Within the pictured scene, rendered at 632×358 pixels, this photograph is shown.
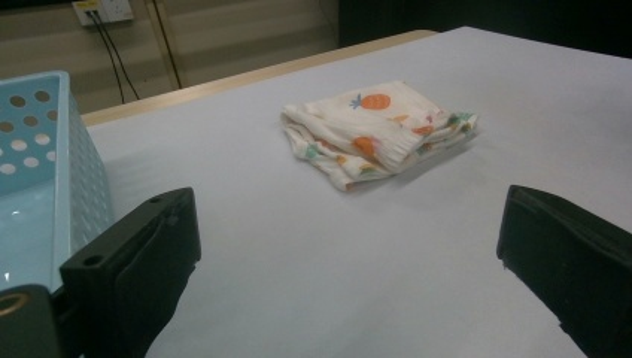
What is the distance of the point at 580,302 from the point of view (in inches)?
2.62

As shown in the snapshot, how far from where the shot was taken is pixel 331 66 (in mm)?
464

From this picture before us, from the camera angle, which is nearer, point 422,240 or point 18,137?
point 422,240

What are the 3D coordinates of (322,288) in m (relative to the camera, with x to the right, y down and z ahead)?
(0.004, 0.063, 0.185)

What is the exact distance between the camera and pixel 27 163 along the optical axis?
25.5 cm

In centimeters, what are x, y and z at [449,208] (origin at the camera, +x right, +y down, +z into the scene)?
(9.6, 2.1, 23.3)

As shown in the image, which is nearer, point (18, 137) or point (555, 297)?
point (555, 297)

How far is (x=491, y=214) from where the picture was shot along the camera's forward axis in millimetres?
227

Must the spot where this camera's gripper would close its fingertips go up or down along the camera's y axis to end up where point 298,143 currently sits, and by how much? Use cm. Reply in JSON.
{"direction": "up", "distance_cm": 3.9}

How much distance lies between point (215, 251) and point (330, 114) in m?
0.18

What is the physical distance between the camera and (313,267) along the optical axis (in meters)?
0.20

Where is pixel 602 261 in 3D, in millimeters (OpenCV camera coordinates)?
(54, 16, 61)

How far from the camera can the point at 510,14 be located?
3.271 ft

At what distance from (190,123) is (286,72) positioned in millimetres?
219

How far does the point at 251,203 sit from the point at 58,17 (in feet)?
4.18

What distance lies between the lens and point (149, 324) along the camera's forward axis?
68mm

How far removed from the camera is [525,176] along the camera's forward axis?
258 millimetres

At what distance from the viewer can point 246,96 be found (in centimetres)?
39.6

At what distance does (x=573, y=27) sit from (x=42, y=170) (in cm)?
116.2

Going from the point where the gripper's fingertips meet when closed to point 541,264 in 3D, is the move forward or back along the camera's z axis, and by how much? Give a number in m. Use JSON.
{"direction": "back", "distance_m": 0.038}

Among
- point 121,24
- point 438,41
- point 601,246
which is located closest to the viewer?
point 601,246

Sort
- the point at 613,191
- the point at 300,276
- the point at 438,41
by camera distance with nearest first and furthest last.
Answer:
the point at 300,276 → the point at 613,191 → the point at 438,41

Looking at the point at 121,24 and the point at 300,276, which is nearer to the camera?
the point at 300,276

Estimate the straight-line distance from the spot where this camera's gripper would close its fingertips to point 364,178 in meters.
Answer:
0.14

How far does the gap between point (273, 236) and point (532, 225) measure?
164 mm

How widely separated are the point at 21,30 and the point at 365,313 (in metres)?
1.40

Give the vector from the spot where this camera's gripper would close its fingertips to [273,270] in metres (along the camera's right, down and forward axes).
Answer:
(-0.036, 0.048, 0.083)
